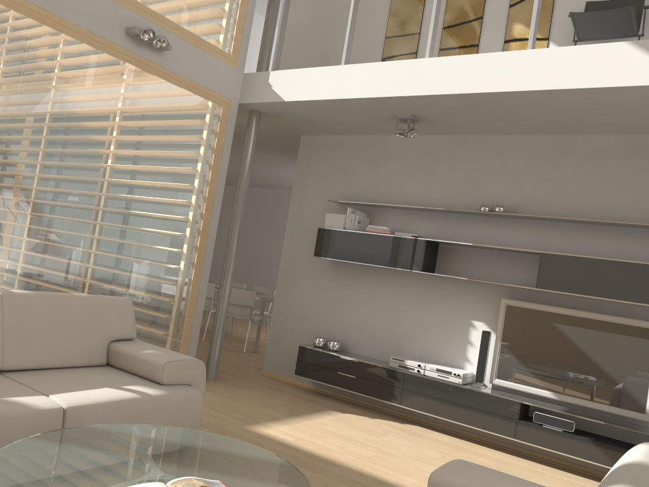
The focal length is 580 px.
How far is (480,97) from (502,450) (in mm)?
2862

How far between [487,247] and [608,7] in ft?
7.24

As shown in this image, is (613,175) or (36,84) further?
(613,175)

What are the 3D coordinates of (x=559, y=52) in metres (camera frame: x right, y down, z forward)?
(1.61, -1.31, 3.97)

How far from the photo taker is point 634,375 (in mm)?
4352

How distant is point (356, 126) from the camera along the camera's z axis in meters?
5.76

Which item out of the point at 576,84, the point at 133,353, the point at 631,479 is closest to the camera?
the point at 631,479

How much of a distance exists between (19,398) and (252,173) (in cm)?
757

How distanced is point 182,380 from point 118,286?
156cm

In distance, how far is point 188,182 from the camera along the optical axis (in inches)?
205

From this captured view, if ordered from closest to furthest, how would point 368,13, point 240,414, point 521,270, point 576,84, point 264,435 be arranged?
point 576,84, point 264,435, point 240,414, point 521,270, point 368,13

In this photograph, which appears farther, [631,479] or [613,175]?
[613,175]

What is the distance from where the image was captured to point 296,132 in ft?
21.2

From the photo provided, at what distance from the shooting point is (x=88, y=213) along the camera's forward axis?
444 cm

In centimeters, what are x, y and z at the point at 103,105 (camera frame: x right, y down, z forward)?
(-170, -105, 444)

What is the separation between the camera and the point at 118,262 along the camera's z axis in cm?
470

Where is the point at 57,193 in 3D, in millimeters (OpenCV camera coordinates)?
(-1936, -364, 4219)

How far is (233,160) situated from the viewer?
29.4 ft

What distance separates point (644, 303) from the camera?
420cm

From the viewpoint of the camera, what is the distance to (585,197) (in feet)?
15.7

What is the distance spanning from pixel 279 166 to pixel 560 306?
517cm

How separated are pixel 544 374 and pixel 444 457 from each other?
1.10 m

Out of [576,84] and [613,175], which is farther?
[613,175]
